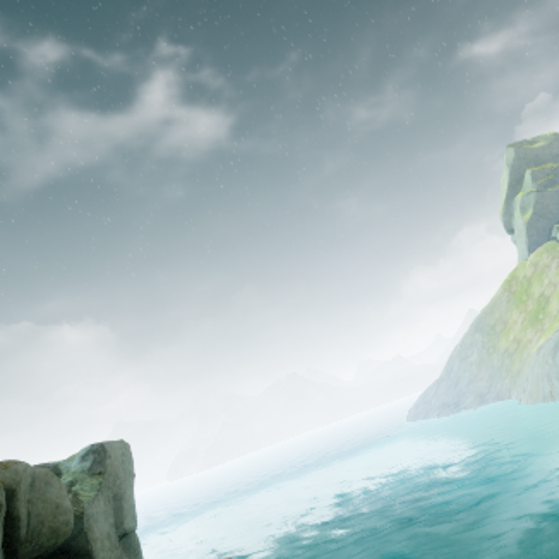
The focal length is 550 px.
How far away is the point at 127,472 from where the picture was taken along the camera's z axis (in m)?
19.4

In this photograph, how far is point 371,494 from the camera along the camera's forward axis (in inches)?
2077

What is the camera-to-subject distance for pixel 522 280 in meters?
57.2

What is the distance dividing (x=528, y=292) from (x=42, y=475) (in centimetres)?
5061

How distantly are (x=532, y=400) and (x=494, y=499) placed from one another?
696 centimetres

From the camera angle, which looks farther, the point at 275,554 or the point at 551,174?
the point at 551,174

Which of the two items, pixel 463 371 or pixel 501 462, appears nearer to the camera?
pixel 501 462

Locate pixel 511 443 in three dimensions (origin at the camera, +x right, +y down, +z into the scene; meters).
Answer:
(17.43, 11.99, 41.45)

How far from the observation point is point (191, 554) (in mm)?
62004

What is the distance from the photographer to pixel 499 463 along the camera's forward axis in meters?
38.2

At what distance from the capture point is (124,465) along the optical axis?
761 inches

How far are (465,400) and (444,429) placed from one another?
15.6ft

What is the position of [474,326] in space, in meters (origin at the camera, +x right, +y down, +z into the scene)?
(21.65, 4.95, 60.47)

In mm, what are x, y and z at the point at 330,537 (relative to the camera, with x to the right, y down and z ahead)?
(4683, 22682, 50833)

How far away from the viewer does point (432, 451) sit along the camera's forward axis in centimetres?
4920

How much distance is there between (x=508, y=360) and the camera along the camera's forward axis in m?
50.4

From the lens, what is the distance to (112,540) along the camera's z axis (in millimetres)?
17124

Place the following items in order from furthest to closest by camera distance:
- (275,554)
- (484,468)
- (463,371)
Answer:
(463,371) → (275,554) → (484,468)

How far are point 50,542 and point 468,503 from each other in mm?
29083

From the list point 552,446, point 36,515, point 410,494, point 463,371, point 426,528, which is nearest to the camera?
point 36,515

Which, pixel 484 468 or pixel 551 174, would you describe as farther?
pixel 551 174

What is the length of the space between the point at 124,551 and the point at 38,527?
16.2 feet

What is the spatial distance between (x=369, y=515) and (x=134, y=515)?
34.9 metres
